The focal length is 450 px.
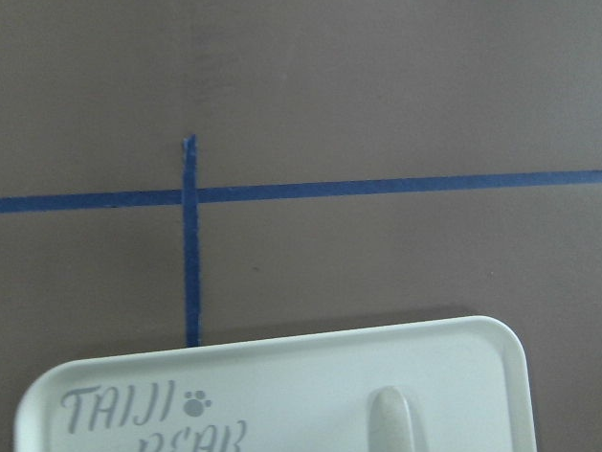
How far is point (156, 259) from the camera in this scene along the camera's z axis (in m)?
0.28

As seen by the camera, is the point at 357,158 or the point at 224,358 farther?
the point at 357,158

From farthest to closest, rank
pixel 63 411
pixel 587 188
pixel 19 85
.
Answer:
pixel 587 188 > pixel 19 85 > pixel 63 411

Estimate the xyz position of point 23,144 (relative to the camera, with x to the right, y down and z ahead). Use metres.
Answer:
(-0.173, -0.051, 0.277)

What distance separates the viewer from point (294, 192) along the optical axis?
0.981 ft

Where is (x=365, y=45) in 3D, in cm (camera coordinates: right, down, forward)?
(4.6, -13.0, 32.2)

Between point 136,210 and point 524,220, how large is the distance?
0.27 metres

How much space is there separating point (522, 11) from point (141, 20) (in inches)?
11.21

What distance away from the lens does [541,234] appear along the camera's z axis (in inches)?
12.72

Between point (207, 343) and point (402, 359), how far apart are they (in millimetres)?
127

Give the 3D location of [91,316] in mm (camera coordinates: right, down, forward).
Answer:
(-127, 55, 269)

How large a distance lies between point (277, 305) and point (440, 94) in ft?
0.63

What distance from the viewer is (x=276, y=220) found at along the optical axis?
0.29 meters

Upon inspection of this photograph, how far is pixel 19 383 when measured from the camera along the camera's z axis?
10.19 inches

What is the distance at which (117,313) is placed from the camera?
0.27 m

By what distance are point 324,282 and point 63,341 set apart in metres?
0.16

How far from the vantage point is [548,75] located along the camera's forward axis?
1.120 feet

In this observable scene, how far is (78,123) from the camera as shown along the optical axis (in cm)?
28.4

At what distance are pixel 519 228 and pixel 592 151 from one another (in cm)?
8.9

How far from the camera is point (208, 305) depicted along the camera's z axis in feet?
0.92

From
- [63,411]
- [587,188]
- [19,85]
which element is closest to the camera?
[63,411]

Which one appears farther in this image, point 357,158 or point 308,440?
point 357,158

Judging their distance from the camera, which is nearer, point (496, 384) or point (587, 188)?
point (496, 384)
